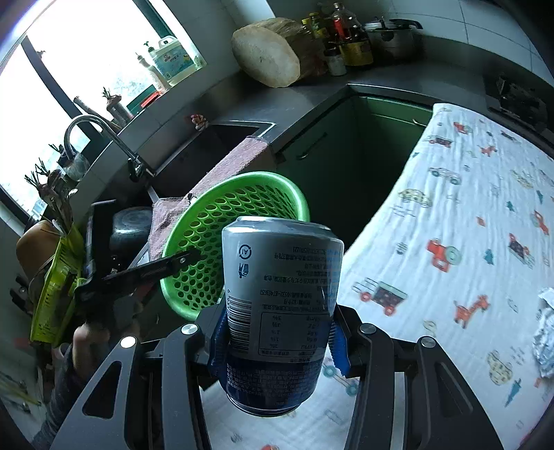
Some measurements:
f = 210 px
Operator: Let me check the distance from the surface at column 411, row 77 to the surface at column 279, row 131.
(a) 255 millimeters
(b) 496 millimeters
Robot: b
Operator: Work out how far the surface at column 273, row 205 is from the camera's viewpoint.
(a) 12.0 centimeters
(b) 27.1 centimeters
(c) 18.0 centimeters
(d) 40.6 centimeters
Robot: d
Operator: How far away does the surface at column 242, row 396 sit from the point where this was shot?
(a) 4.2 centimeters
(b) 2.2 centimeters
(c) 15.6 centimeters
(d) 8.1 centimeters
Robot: d
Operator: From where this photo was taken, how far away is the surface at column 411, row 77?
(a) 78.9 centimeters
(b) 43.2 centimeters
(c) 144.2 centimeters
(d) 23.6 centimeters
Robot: b
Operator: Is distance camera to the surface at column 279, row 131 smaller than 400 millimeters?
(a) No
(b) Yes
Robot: a
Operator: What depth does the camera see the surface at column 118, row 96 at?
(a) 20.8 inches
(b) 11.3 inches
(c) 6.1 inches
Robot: a
